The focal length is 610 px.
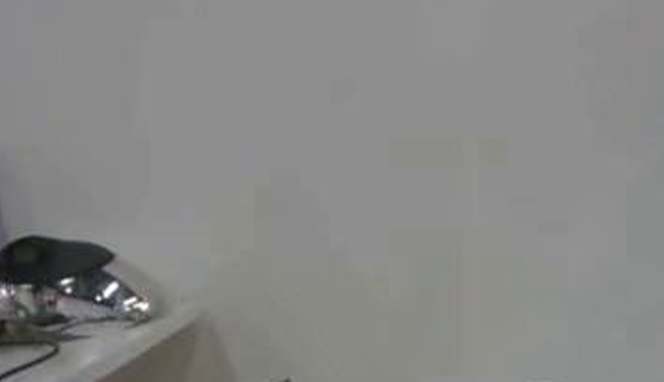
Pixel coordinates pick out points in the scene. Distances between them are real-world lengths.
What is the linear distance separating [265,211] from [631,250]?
1.368 feet

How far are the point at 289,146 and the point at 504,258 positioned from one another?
277 mm

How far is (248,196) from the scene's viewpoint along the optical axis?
2.407 ft

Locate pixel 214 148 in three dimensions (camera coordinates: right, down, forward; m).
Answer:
(-0.135, -0.048, 0.741)

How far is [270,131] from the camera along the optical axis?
72.5 centimetres

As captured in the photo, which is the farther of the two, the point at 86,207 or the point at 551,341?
the point at 86,207

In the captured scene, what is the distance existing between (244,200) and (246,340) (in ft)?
0.552

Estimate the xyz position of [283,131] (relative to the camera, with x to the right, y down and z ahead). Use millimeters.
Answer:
(-54, -67, 722)

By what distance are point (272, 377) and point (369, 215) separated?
9.07 inches

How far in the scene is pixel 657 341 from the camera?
633 mm

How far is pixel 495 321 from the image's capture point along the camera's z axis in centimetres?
67.2

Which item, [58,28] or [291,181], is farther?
[58,28]

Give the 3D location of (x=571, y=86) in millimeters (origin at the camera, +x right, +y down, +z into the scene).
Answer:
(260, -112, 650)

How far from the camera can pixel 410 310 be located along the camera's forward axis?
69.4 cm

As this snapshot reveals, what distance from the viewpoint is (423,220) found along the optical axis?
2.258 feet

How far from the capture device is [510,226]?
0.667 metres

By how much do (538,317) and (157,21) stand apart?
21.89 inches

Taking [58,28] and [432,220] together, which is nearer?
[432,220]

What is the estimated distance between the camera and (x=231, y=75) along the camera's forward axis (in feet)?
2.408

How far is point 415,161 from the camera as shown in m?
0.689

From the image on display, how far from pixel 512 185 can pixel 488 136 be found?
6.0cm
